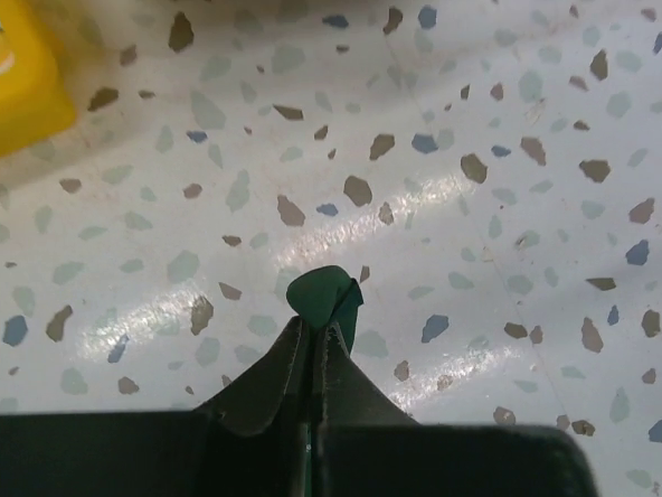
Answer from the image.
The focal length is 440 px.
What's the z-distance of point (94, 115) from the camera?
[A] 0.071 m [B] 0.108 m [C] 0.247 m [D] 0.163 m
C
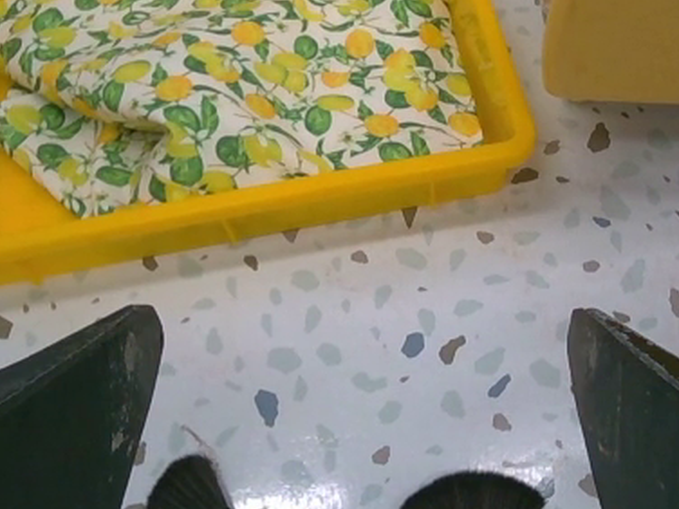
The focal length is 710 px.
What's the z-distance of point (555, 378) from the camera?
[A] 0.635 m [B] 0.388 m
B
